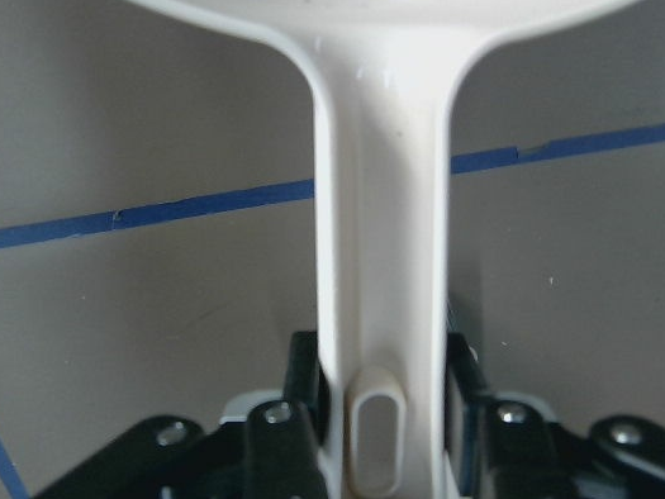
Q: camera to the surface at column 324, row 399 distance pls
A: 138 mm.
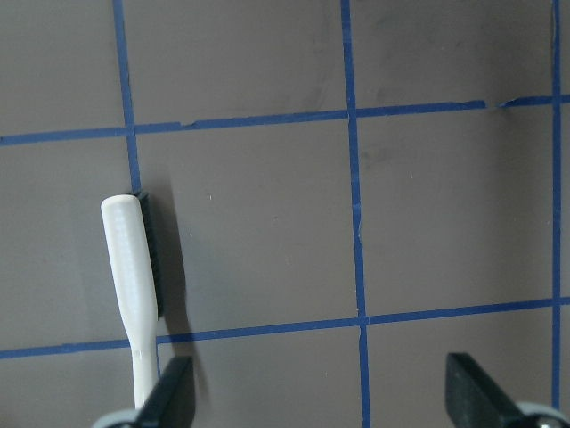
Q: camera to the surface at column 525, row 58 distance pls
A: 462 mm.
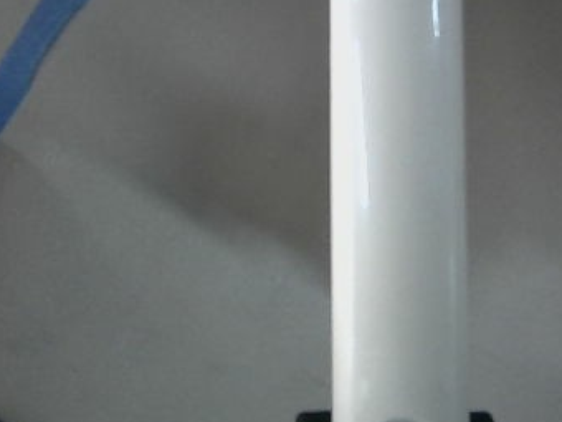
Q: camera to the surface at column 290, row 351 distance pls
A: 218 mm.
